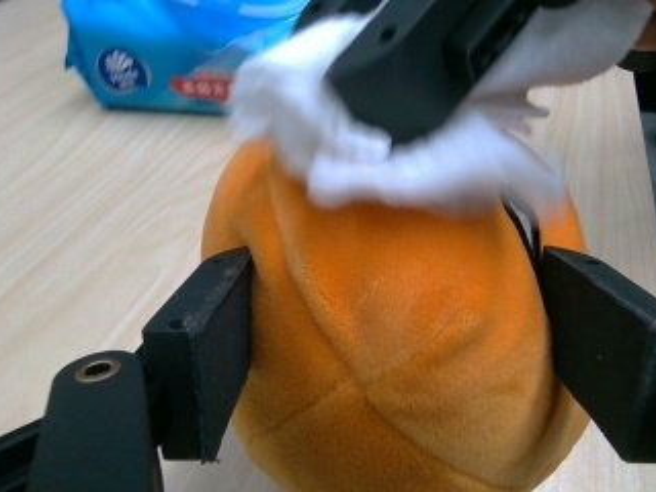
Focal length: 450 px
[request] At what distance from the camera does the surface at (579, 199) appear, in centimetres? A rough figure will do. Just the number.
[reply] 24
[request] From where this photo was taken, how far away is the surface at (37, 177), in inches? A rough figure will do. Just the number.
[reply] 11
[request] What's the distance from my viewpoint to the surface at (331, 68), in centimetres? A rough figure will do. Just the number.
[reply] 7
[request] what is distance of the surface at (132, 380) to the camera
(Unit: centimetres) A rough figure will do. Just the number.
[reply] 6
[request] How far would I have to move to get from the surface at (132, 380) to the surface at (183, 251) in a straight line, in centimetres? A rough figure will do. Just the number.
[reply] 17
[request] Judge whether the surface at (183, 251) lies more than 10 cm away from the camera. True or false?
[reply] true
